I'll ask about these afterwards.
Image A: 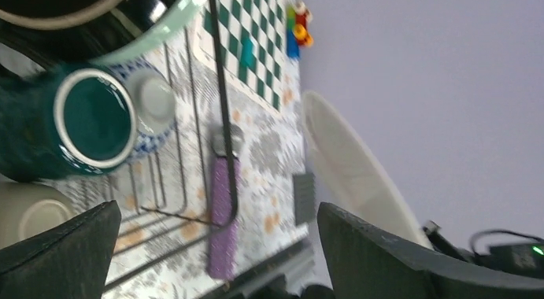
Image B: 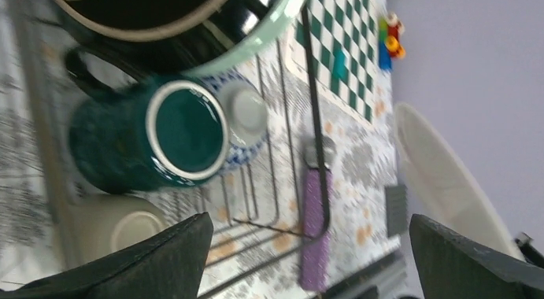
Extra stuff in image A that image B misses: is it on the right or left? right
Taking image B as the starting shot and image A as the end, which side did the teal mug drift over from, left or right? right
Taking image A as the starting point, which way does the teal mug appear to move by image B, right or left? right
